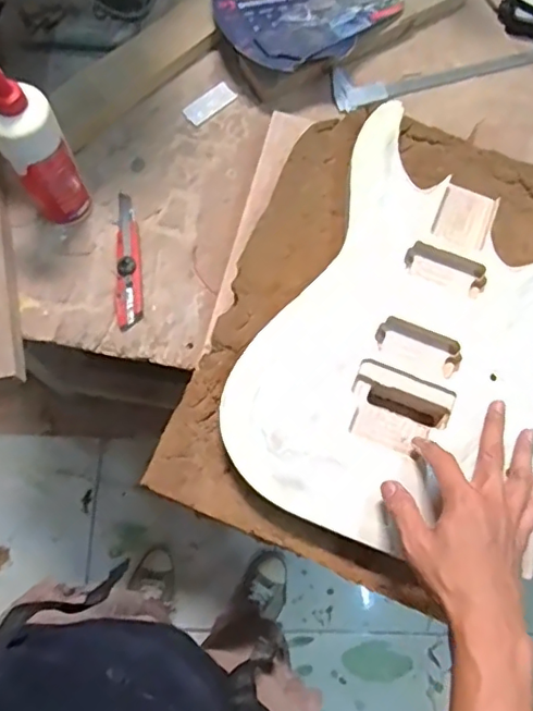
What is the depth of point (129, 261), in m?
0.74
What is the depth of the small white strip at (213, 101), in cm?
82.9
